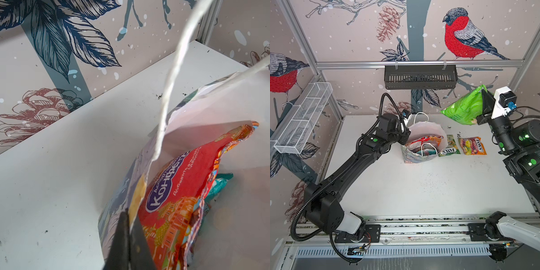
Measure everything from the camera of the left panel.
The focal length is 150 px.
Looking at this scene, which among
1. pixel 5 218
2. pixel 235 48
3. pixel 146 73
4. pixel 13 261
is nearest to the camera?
pixel 13 261

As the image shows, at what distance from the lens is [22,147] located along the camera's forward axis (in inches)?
16.90

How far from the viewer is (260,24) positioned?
53.3 cm

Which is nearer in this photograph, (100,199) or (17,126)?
(100,199)

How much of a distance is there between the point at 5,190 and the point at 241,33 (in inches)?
35.77

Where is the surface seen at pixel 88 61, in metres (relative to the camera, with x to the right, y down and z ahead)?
(-0.141, -0.206, 0.446)

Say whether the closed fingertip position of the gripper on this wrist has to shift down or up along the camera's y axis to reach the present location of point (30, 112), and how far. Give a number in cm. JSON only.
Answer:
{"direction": "up", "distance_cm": 11.0}

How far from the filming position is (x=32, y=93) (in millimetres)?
399

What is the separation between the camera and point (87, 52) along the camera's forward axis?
1.407 feet

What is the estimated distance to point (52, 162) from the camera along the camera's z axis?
0.404 metres

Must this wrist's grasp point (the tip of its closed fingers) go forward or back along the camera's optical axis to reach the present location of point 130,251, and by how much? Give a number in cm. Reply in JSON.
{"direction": "back", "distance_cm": 2.7}

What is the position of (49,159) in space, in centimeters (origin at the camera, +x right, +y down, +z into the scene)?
(-23.7, 6.3, 40.9)

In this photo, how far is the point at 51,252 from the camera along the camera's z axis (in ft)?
1.001

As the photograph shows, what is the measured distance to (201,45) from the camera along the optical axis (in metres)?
0.653

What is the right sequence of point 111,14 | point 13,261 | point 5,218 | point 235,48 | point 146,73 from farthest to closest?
1. point 235,48
2. point 146,73
3. point 111,14
4. point 5,218
5. point 13,261

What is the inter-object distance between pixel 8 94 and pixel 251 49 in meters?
0.819

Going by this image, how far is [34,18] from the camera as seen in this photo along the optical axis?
1.014 ft

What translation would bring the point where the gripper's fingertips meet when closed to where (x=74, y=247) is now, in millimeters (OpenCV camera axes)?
(-119, 167, 212)

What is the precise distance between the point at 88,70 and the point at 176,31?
1.268ft

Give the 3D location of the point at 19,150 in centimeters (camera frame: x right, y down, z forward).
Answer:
(-33.5, 4.2, 42.5)

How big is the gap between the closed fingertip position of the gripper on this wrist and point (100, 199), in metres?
0.284

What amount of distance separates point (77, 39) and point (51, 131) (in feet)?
0.841

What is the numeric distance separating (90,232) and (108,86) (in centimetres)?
42.5

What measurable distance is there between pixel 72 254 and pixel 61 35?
0.463 m

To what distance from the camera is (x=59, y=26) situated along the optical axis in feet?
1.139

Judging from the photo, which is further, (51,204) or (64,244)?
(51,204)

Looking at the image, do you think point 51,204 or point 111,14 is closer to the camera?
point 51,204
